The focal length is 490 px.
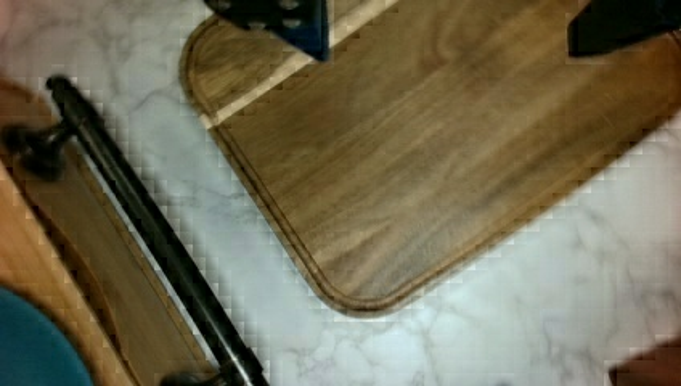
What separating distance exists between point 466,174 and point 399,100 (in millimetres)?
88

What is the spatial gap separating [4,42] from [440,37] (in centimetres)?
42.0

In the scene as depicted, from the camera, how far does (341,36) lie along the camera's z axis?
1.474ft

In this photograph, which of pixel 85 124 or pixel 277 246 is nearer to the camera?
pixel 85 124

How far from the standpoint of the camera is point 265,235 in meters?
0.444

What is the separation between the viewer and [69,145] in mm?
440

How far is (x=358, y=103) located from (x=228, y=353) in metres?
0.231

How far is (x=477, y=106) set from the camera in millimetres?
432

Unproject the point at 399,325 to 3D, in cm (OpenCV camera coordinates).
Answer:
(4.4, 11.8, 42.6)

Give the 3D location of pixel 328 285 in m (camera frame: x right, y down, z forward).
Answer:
(-0.017, 0.083, 0.419)

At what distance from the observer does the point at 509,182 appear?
1.384ft

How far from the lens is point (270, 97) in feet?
1.465

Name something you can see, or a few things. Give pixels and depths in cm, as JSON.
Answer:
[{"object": "tray", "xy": [434, 151], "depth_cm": 42.9}]

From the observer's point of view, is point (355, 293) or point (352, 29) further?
point (352, 29)

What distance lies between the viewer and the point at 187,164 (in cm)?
45.6

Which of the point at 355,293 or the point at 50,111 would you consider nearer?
the point at 355,293

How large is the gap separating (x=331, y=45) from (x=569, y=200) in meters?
0.249

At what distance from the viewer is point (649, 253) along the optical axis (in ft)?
1.381
